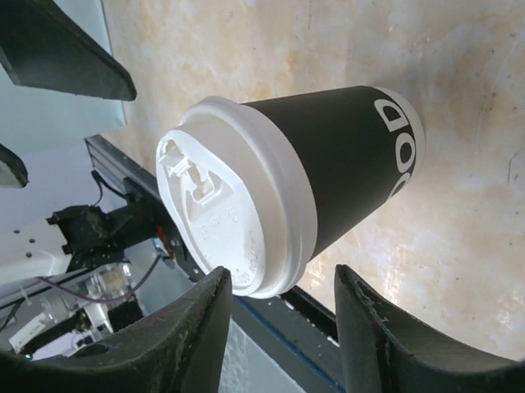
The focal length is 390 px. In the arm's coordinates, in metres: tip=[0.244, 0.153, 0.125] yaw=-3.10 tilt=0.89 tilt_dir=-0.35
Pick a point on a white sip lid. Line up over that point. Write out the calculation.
White sip lid: at (232, 181)
Where the gripper would land: (289, 268)
Offset right in the image ≈ -0.019 m
Offset up in the image ≈ 0.034 m
Image right, in the arm's axes = (cos(yaw), sin(yaw)) = (cos(-3.10), sin(-3.10)) = (-0.999, -0.042)
Image up, in the arm's axes = (-sin(yaw), cos(yaw)) = (0.042, -0.999)
Move = offset right × image right + offset up × image up = -0.019 × (-0.999, -0.042) + 0.034 × (0.042, -0.999) = (0.020, -0.033) m
Target = tip + move = (0.244, 0.153) + (0.020, -0.033) = (0.264, 0.120) m
Distance to move = √(0.020² + (-0.033)²) = 0.039 m
Lined up before moving (within 0.02 m)? 0.039 ≥ 0.02, so no
